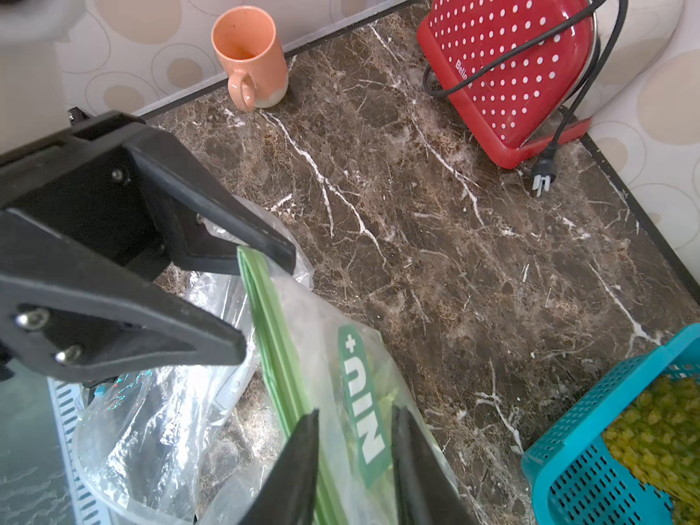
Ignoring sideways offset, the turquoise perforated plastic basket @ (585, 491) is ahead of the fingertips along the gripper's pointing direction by 14.0 centimeters.
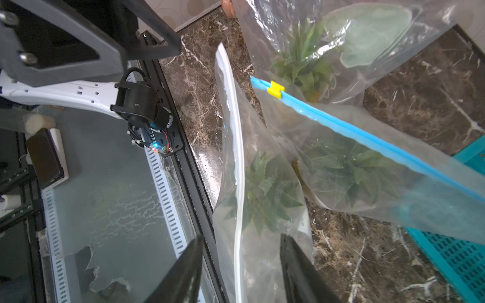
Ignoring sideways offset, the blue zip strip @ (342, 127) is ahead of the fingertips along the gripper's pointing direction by 6.9 centimeters.
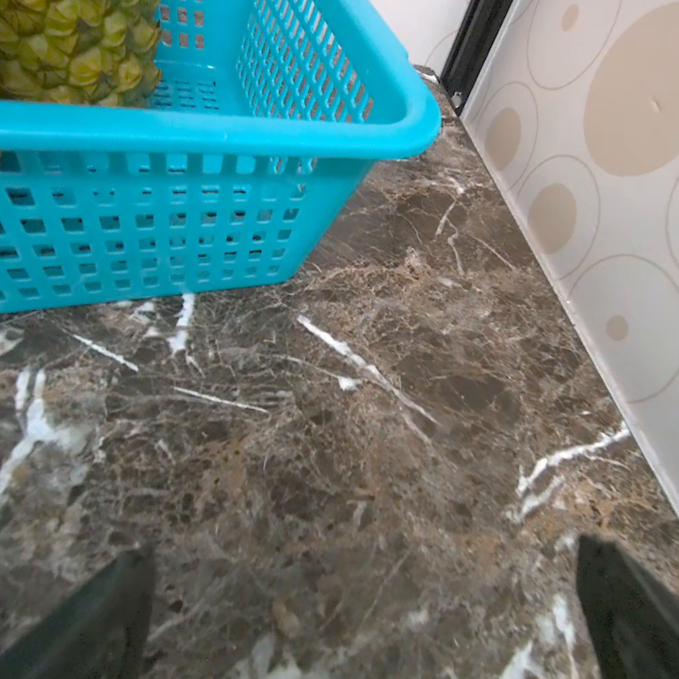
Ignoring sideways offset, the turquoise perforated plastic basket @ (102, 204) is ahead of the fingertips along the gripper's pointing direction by 7.9 centimeters.
